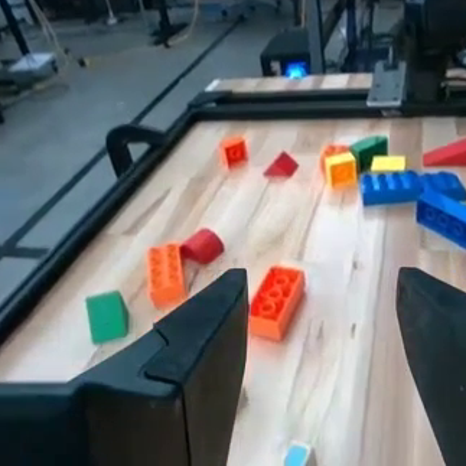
Q1. Which way, left or right, would I slide the gripper in a photo edit to move it toward the red curved block near (202, 248)?
Options: right | left
A1. left

Q2. False or true: from the camera, it is false that the red curved block near (202, 248) is right of the orange block near (276, 302)?
Options: true | false
A2. true

